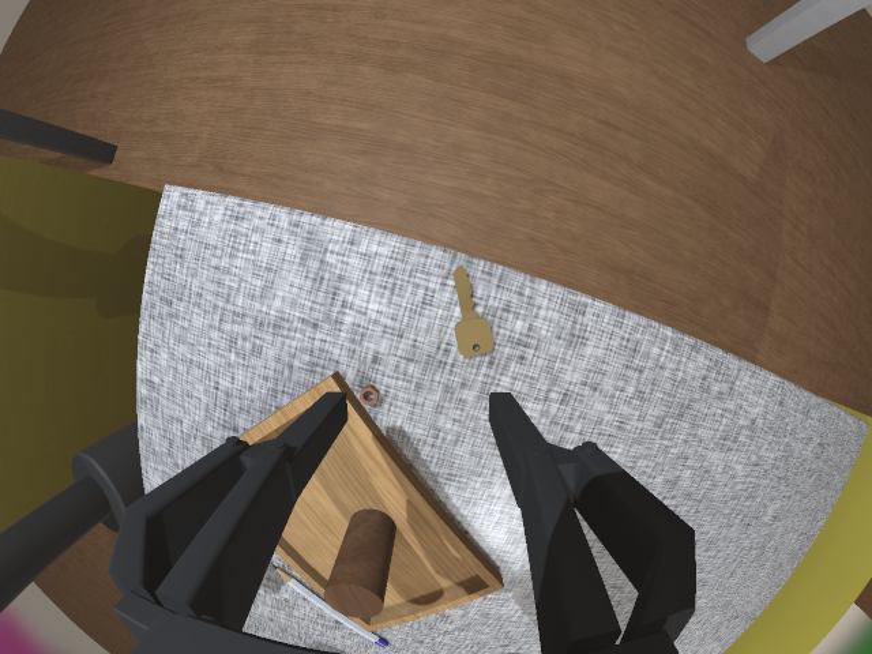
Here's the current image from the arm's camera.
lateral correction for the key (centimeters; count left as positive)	-2.6
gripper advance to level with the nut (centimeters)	4.1
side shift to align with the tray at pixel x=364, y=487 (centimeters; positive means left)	+3.6
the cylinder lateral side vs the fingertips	left
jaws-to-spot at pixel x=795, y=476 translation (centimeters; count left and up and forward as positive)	(-37.8, -12.6, +4.3)
